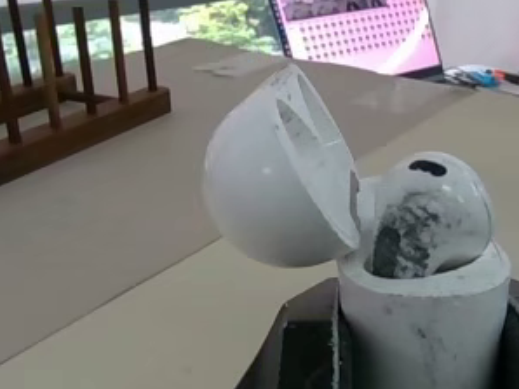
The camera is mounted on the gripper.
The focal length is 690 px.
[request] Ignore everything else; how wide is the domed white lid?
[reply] 1.8 cm
